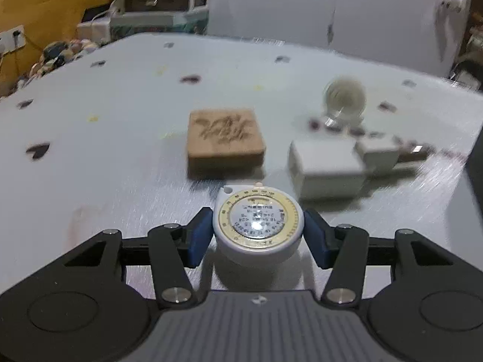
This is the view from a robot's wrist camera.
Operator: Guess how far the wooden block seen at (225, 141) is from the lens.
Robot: I'd say 232 millimeters.
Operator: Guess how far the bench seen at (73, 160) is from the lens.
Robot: I'd say 221 millimeters.
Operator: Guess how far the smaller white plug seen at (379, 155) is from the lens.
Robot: I'd say 223 millimeters.
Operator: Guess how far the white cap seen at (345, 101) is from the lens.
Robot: I'd say 313 millimeters.
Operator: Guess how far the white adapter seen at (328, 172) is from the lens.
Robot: I'd say 198 millimeters.
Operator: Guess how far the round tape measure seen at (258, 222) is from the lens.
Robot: I'd say 130 millimeters.
